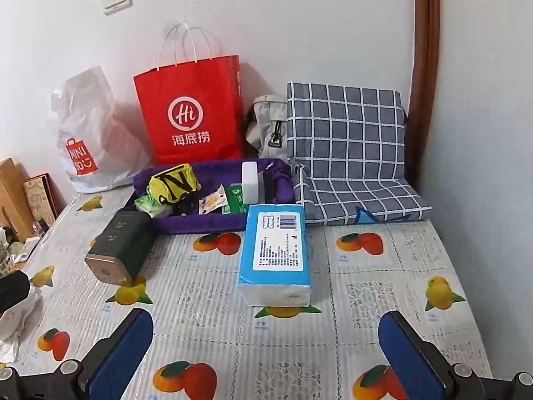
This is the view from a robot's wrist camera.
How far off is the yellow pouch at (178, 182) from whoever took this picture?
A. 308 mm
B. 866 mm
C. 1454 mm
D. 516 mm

D. 516 mm

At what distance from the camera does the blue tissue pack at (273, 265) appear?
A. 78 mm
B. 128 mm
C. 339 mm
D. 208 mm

C. 339 mm

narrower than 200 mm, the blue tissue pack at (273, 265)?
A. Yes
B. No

A. Yes

